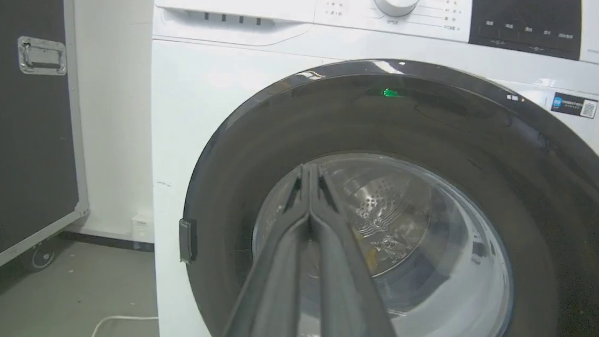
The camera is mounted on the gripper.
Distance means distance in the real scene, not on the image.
**Question:** How far is the spot at pixel (x=506, y=69) to the spot at pixel (x=32, y=101)? No need to be exact.
**Answer:** Around 113 cm.

**Question:** The spot at pixel (x=145, y=253) is how far from the camera? No need to be exact.
**Answer:** Roughly 108 cm from the viewpoint.

**Question:** Is the spot at pixel (x=204, y=224) nearer the camera than the spot at pixel (x=32, y=101) is?
**Answer:** yes

**Question:** Please verify whether the lens is less than 70 cm from the spot at pixel (x=219, y=191).
**Answer:** yes

